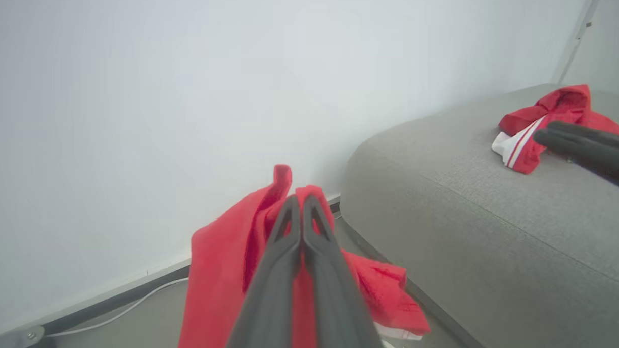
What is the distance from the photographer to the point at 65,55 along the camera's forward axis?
1.187 feet

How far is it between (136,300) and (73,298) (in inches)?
5.53

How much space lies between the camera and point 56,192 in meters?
0.435

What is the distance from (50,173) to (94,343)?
384 mm

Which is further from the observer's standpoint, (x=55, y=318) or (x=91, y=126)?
(x=55, y=318)

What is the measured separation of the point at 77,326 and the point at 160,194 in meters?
0.371

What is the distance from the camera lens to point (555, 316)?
0.306 meters

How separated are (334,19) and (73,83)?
52.3cm

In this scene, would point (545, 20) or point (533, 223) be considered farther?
point (545, 20)

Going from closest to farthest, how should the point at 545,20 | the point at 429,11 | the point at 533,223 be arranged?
the point at 533,223 < the point at 429,11 < the point at 545,20

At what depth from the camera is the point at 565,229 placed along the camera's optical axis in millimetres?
327

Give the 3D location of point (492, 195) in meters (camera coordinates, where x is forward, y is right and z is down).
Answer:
(0.403, 0.304, 0.035)

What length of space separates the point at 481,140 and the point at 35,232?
92.4cm

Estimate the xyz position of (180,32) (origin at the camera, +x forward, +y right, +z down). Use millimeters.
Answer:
(432, -226, -249)

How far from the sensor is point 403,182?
492 millimetres

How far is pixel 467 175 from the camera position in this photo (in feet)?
1.478

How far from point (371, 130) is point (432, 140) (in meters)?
0.286

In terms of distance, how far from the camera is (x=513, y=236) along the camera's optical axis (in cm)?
35.6

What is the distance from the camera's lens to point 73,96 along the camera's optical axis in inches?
15.33

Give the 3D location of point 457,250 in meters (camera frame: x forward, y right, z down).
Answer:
(0.404, 0.248, 0.128)

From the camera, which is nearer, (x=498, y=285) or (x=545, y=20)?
(x=498, y=285)

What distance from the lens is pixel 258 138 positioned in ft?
2.037

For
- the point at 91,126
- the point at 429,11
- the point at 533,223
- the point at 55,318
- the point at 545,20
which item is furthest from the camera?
the point at 545,20
